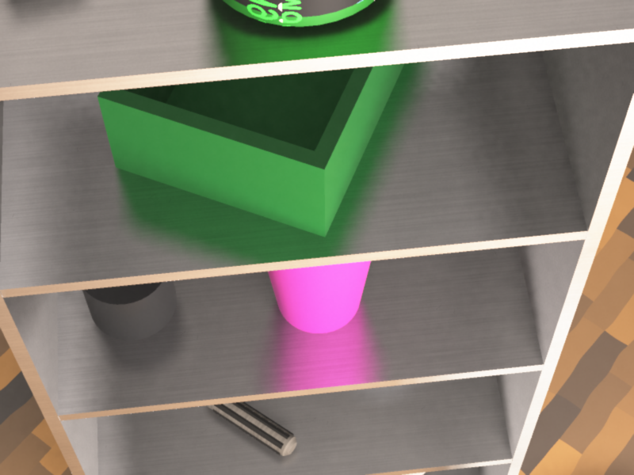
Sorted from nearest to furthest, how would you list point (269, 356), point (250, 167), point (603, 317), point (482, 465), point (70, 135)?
point (250, 167)
point (70, 135)
point (269, 356)
point (482, 465)
point (603, 317)

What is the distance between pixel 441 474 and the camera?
3.290 ft

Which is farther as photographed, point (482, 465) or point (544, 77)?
point (482, 465)

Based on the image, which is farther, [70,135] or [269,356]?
[269,356]

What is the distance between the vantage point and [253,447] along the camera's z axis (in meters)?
0.860

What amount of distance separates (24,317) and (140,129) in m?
0.127

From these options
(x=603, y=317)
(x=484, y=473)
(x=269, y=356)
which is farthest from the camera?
(x=603, y=317)

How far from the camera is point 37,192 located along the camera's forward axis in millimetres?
617

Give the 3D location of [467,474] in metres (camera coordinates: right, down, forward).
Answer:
(0.118, 0.186, 1.002)

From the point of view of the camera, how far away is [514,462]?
860mm

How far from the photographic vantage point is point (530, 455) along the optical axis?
1.018 m

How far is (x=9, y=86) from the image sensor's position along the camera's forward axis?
18.33 inches

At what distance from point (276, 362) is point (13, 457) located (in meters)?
0.379

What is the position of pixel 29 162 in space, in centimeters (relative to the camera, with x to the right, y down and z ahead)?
(-14.0, -3.7, 62.6)

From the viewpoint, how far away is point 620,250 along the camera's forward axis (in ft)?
3.655

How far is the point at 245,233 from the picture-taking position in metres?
0.604

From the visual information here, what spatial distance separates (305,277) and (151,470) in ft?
0.824

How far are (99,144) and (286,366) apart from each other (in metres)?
0.179

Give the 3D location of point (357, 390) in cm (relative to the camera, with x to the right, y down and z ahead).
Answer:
(2.8, 10.5, 88.1)

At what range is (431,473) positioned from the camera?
1.003 metres

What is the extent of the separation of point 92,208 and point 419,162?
0.523ft

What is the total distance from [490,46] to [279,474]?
1.468 feet

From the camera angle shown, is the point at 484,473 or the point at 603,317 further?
the point at 603,317
